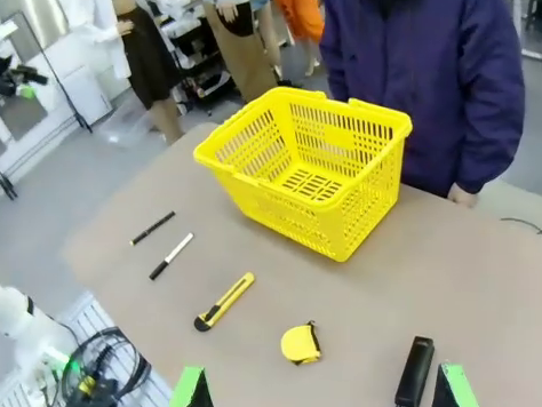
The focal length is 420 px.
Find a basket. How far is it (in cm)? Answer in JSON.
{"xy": [309, 165], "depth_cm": 94.1}
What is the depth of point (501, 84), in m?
0.644
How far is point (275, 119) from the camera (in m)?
0.877
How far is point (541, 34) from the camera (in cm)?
303.2
